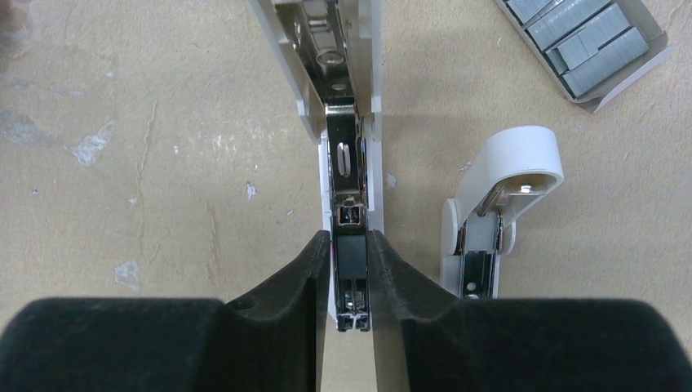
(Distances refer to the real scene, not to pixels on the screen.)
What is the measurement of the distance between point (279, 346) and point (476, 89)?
0.489 feet

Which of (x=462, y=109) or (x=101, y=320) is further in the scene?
(x=462, y=109)

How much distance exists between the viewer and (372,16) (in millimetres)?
85

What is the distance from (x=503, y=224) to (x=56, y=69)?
0.23 metres

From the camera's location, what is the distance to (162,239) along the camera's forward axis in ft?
0.62

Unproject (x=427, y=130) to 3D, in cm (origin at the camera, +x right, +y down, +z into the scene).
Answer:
(3.6, -3.5, 17.1)

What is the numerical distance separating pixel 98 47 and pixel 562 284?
26.2 cm

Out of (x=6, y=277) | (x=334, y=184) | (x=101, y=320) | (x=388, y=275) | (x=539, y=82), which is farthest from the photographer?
(x=6, y=277)

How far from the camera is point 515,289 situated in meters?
0.18

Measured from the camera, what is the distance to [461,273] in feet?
0.54

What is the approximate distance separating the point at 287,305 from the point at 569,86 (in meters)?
0.16

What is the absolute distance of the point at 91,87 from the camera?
0.18m

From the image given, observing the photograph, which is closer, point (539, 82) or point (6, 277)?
point (539, 82)

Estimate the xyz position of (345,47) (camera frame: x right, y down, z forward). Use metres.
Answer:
(-0.002, -0.041, 0.093)

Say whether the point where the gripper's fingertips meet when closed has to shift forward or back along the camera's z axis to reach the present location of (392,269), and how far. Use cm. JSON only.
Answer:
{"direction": "back", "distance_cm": 4.9}

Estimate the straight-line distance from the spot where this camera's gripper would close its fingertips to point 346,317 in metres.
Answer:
0.04

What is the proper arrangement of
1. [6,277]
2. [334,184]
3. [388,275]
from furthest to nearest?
[6,277] → [334,184] → [388,275]

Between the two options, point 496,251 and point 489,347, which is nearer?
point 489,347

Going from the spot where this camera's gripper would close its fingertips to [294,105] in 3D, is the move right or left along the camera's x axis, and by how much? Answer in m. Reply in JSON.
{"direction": "left", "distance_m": 0.027}

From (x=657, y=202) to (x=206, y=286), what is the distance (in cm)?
23.2

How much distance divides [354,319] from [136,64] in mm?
163

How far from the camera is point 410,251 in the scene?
0.594 feet

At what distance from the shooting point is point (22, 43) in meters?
0.18

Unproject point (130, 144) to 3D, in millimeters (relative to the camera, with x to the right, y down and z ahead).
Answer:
(-115, -29, 181)

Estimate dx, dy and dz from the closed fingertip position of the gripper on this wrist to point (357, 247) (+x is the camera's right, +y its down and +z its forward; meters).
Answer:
(0.003, 0.004, 0.001)

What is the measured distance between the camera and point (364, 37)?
0.09m

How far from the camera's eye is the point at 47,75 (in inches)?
6.99
